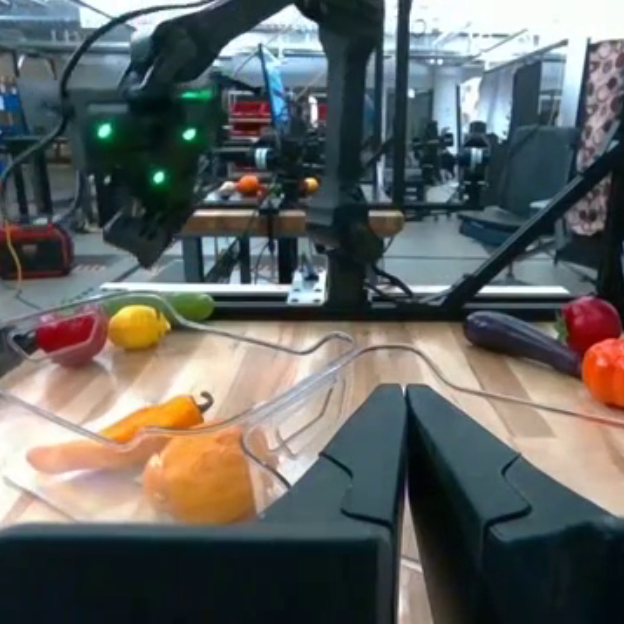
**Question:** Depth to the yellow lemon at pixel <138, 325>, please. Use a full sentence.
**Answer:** The camera sees the yellow lemon at pixel <138, 325> at a depth of 632 mm.

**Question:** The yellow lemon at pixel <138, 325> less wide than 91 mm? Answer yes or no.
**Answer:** Yes.

